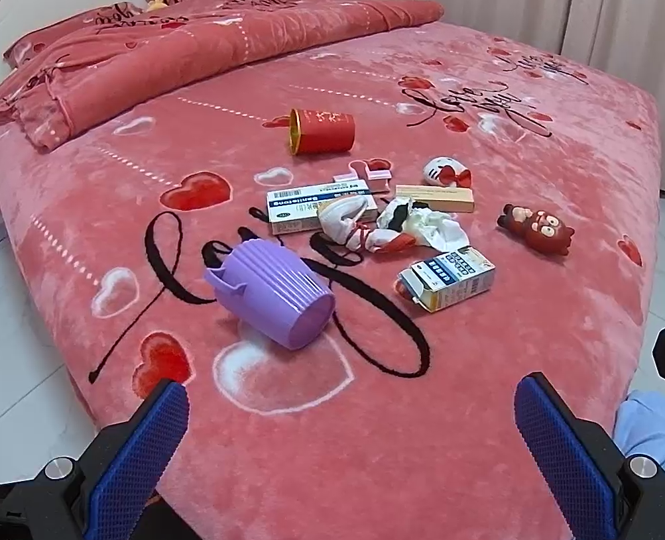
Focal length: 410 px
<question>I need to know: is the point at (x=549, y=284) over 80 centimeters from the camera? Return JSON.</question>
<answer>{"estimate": false}</answer>
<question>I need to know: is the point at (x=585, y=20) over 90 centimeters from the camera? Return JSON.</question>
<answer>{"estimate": true}</answer>
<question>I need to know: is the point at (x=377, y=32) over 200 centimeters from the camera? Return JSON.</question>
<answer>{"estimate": false}</answer>
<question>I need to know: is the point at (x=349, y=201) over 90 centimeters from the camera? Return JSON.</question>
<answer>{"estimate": false}</answer>
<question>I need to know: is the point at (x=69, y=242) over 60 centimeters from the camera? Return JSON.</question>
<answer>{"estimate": false}</answer>
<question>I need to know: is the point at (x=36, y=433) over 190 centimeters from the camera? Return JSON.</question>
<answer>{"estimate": false}</answer>
